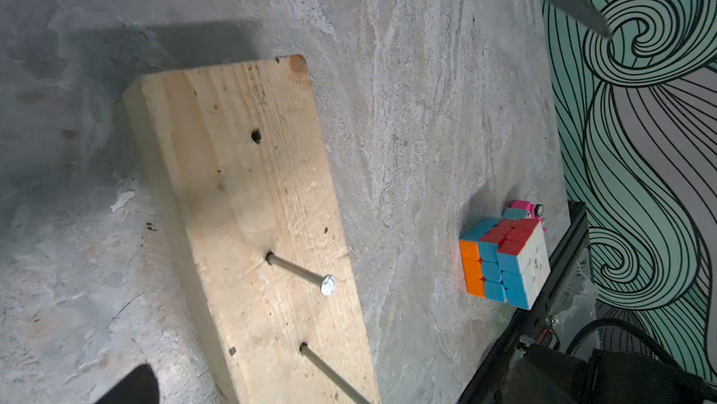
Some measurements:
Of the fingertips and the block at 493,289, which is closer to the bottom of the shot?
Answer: the fingertips
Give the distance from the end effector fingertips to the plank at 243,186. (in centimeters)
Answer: approximately 8.0 centimeters
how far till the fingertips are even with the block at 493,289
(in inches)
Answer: approximately 6.9 inches
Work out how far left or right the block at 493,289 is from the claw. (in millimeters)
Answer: right by 148 millimeters
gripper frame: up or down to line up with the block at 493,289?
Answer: down
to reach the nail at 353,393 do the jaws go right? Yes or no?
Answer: yes
